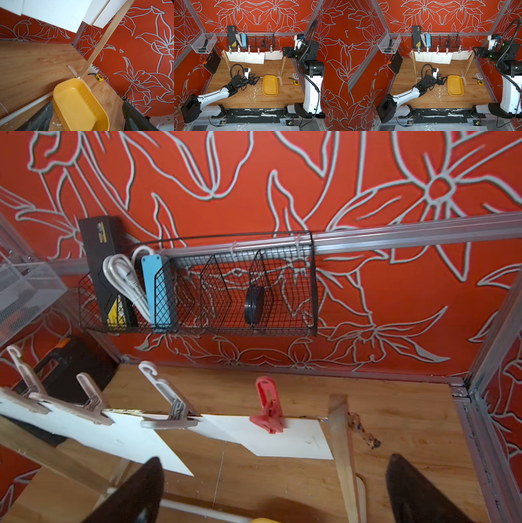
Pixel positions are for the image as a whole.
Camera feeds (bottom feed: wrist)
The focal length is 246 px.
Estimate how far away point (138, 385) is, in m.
0.867
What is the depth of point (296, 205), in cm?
46.7
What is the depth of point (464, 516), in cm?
6.8
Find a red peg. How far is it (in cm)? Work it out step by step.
Pixel: (269, 407)
Edge pixels: (256, 379), (271, 433)
Apparent size = √((271 - 256)² + (433 - 379)²) = 56 px
Physical size ≈ 4.1 cm
Depth = focal length · physical size / apparent size = 246 · 4.1 / 56 = 18.0 cm
